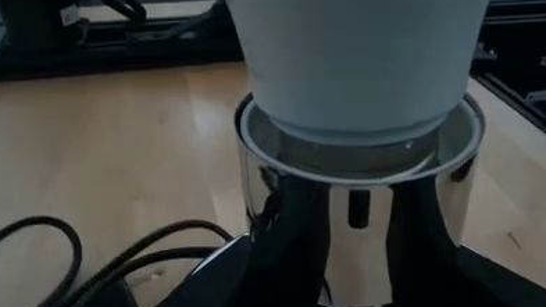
| depth reading for the surface at (339, 227) | 69 mm |
| nearer item, the surface at (106, 242) vs the surface at (124, 32) | the surface at (106, 242) |
| camera-nearest of the surface at (506, 21) and the surface at (267, 185) | the surface at (267, 185) |
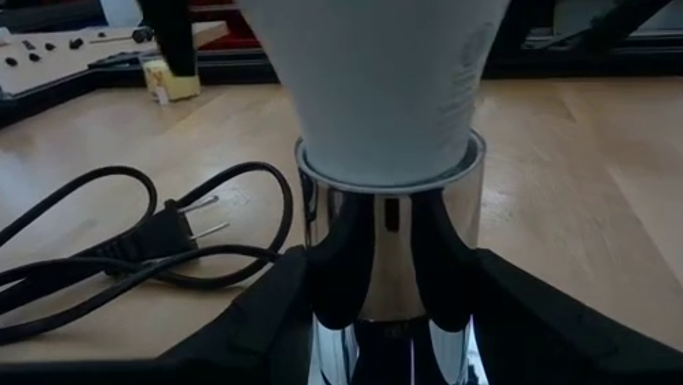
| depth reading for the surface at (637, 98) | 332 mm |
| nearer item, the surface at (539, 215) vs the surface at (82, 268) | the surface at (82, 268) |
| camera-nearest of the surface at (597, 104) and the surface at (655, 202) | the surface at (655, 202) |
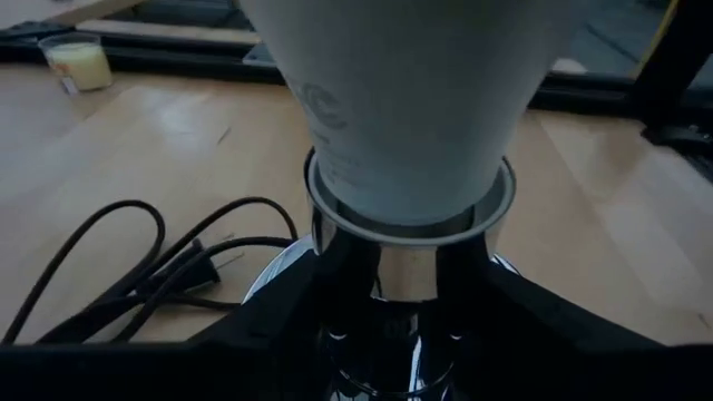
| depth reading for the surface at (47, 152) | 282 mm |
| nearer item, the surface at (269, 319) vs the surface at (554, 193) | the surface at (269, 319) |
| camera-nearest of the surface at (399, 79) and the surface at (357, 208) | the surface at (399, 79) |
